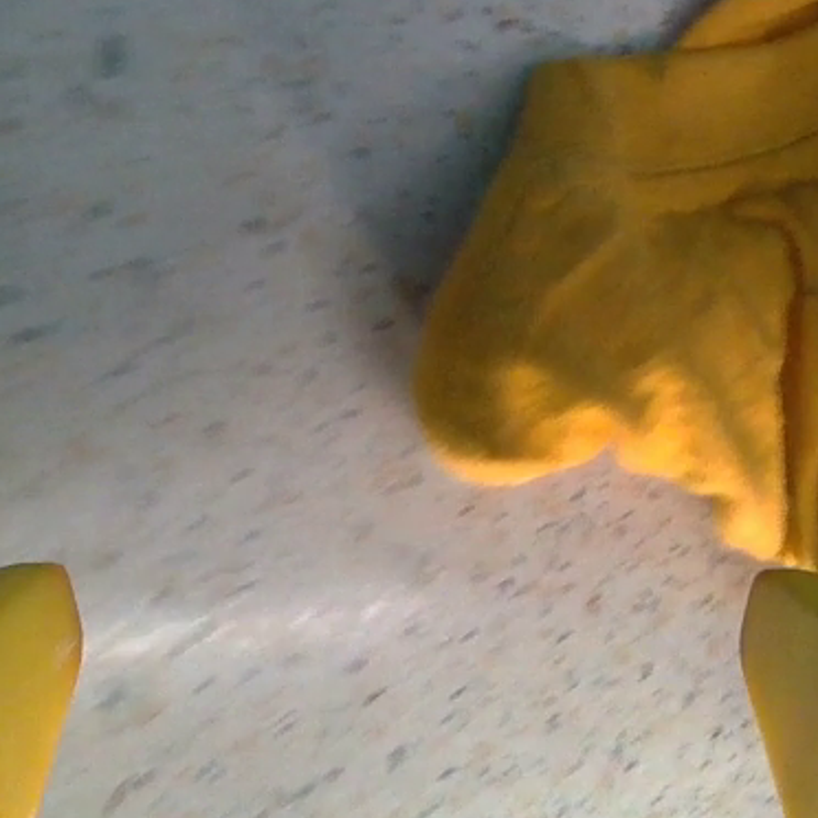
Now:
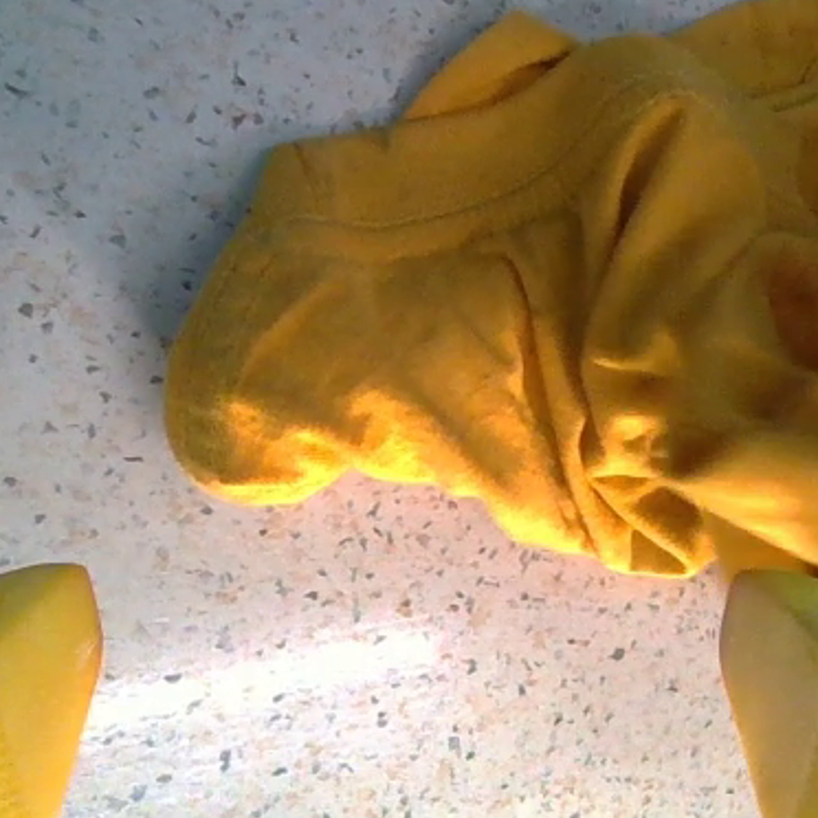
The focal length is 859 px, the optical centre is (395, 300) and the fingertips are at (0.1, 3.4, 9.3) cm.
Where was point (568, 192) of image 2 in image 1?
out of view
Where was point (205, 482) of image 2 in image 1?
[458, 454]
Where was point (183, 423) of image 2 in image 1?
[440, 382]
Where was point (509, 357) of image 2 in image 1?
[776, 340]
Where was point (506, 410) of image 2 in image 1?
[769, 400]
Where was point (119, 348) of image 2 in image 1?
[347, 283]
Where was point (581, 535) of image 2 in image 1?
[788, 542]
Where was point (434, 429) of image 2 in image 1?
[716, 417]
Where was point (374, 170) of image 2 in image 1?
[646, 105]
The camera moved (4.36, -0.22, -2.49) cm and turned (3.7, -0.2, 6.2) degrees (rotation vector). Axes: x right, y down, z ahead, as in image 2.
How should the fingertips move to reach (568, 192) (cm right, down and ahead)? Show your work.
Same point in image 1: out of view, so can't triangulate
Depth: about 17.9 cm
Right of the camera = (x - centre x) * depth / focal length = (568 - 395) * 17.9 / 859 = 3.6 cm
Down from the camera = (y - centre y) * depth / focal length = (192 - 300) * 17.9 / 859 = -2.3 cm
From the fingertips = (right, down, depth) - fingertips = (3.6, -2.3, 17.9) - (0.1, 3.4, 9.3) = (3.5, -5.7, 8.6) cm
If I closed now, would that point be between the fingertips? no
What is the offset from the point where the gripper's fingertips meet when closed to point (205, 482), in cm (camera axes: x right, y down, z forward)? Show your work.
Same point in image 1: (458, 454)
Lens distortion: small
Corrected for the turn = (458, 454) rotated by (-3.7, 0.2, -6.2) degrees = (481, 504)
Disparity in x = 481 - 205 = 276 px
Pixels from centre = 481 - 395 = 86 px
Depth = (focal length * move right - pixels from centre * move ahead) / disparity = (859 * 4.36 - 86 * (-2.49)) / 276 = (3745.24 - (-214.14)) / 276 = 3959.38 / 276 = 14.3 cm
Right of the camera = (x - centre x) * depth / focal length = (205 - 395) * 14.3 / 859 = -3.2 cm
Down from the camera = (y - centre y) * depth / focal length = (482 - 300) * 14.3 / 859 = 3.0 cm
From the fingertips = (right, down, depth) - fingertips = (-3.2, 3.0, 14.3) - (0.1, 3.4, 9.3) = (-3.3, -0.4, 5.0) cm
If I closed now, would that point be between the fingertips? no
